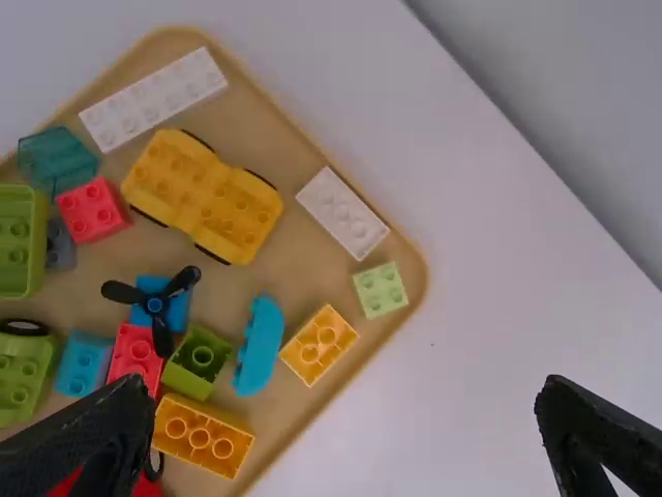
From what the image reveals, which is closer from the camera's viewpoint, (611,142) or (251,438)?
(251,438)

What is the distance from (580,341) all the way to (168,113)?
1.176 ft

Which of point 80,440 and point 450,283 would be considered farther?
point 450,283

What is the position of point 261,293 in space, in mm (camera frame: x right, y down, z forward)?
(-56, 29, 288)

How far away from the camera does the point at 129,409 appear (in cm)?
8.7

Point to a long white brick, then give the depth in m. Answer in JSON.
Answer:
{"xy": [153, 99], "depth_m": 0.275}

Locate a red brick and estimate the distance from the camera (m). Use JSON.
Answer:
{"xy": [93, 208], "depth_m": 0.256}

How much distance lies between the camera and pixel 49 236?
257mm

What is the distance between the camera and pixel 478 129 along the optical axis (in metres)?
0.32

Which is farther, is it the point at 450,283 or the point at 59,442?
the point at 450,283

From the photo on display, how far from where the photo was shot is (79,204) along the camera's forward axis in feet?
0.84

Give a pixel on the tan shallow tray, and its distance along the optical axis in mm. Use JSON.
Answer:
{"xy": [301, 254], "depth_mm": 292}

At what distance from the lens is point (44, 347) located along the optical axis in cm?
24.7

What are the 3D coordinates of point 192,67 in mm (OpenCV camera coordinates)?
(-102, -128, 278)

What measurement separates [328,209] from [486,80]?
0.18m

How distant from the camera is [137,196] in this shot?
251 mm

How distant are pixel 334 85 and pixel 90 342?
9.59 inches

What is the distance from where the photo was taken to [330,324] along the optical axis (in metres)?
0.27

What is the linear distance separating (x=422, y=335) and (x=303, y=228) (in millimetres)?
121

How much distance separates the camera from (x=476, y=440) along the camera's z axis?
30.8 centimetres
